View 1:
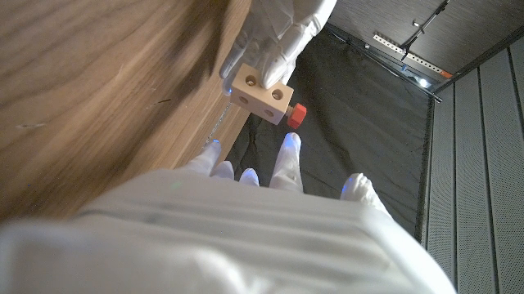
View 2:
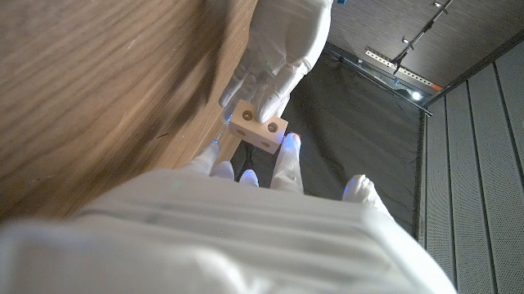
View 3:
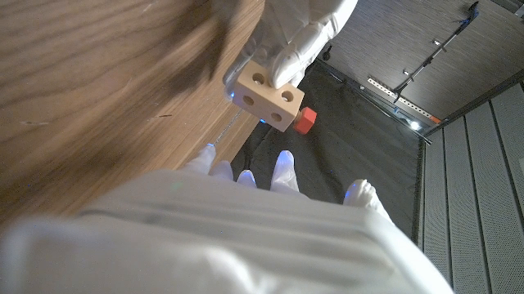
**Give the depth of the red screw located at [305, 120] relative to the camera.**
~18.3 centimeters.

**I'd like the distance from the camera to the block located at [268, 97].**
~16.7 centimeters.

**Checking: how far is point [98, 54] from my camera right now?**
~12.8 centimeters.

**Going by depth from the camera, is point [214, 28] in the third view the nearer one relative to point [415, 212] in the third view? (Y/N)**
Y.

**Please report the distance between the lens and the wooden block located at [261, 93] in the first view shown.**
~20.0 centimeters.

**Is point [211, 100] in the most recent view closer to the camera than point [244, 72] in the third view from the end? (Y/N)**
N.

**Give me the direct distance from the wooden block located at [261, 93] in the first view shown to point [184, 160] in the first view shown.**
~21.0 centimeters.

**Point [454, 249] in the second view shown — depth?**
~121.6 centimeters.

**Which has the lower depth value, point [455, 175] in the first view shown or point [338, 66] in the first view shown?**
Point [338, 66] in the first view shown.

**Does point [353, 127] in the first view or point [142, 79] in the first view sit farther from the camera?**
Point [353, 127] in the first view.

